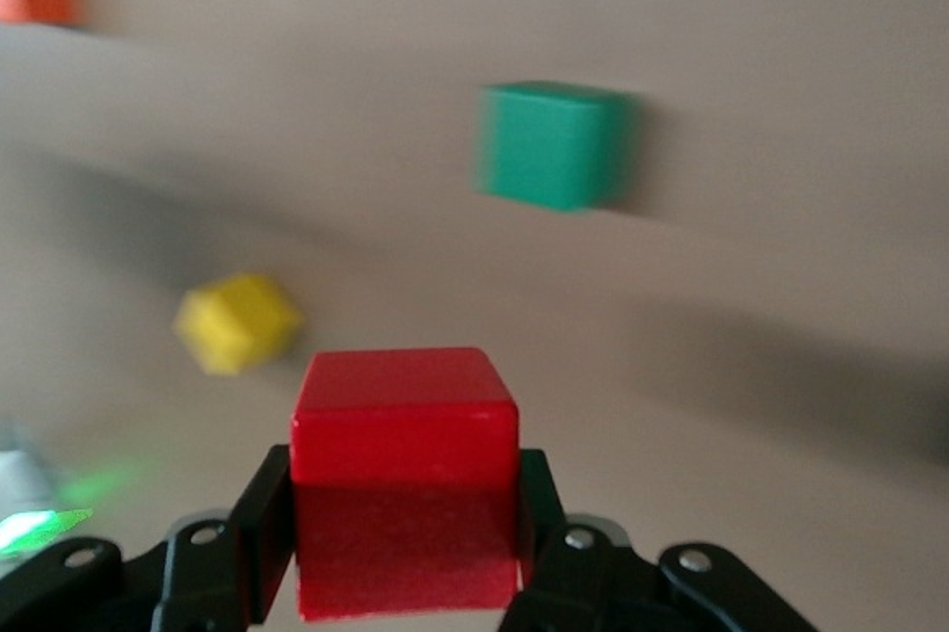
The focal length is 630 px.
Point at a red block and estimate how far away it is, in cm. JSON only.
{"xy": [405, 436], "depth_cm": 13.5}
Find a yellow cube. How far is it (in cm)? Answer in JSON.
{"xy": [239, 322], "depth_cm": 44.1}
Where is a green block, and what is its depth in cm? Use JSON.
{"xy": [557, 142], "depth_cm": 25.9}
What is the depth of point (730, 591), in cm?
9.9
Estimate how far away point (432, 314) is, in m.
0.388
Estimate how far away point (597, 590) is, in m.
0.101
